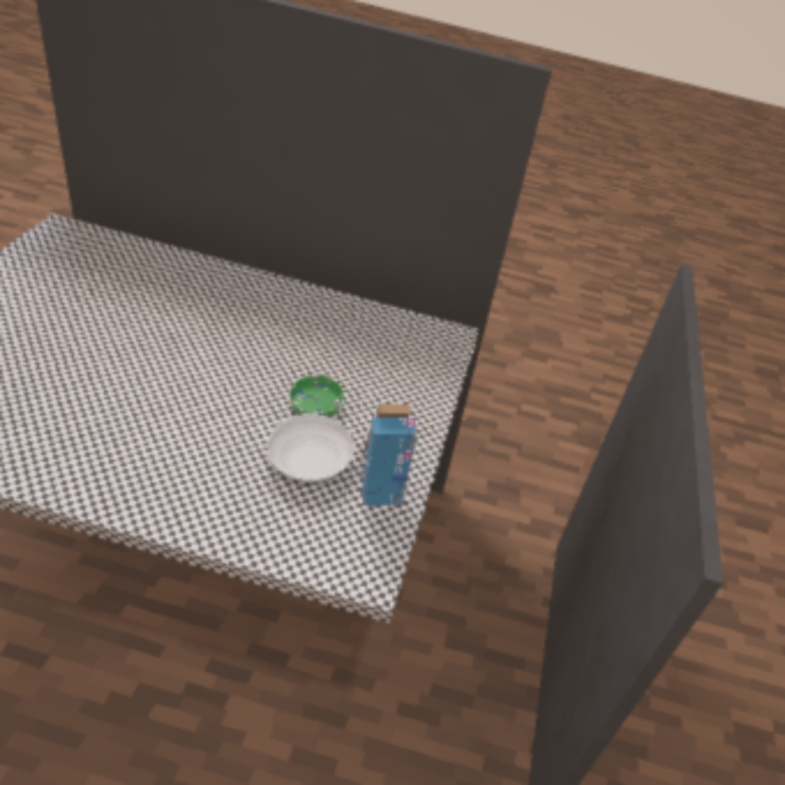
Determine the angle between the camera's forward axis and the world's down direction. 46 deg
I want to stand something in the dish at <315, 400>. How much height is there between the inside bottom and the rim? 20 mm
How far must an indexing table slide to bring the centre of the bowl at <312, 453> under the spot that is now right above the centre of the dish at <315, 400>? 123 mm
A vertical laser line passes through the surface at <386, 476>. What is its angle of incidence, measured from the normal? 90 deg
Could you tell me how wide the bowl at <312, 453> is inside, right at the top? 128 mm
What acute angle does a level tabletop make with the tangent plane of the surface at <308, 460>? 1 deg
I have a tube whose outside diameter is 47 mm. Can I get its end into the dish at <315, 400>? yes
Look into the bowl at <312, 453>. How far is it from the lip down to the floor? 32 mm
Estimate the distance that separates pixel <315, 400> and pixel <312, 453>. 115 mm
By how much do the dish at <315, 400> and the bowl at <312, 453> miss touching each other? 15 mm
